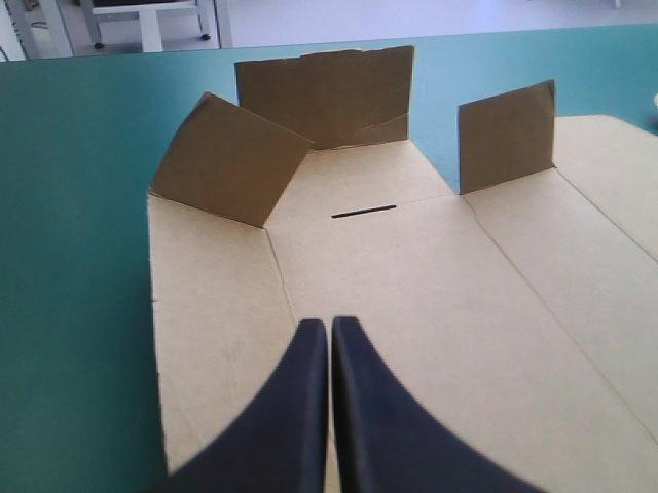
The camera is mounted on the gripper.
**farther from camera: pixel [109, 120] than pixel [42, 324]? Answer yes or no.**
Yes.

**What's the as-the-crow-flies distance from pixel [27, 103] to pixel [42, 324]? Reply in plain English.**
I get 0.344 metres.

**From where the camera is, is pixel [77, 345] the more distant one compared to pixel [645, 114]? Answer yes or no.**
No.

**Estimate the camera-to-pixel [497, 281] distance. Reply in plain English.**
Around 0.387 metres.

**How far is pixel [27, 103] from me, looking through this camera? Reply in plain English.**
0.584 metres from the camera.

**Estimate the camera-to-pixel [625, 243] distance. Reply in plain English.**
I'd estimate 0.425 metres.

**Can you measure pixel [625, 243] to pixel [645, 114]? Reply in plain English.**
Close to 0.262 metres.

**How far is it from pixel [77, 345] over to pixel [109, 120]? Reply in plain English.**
My estimate is 0.304 metres.

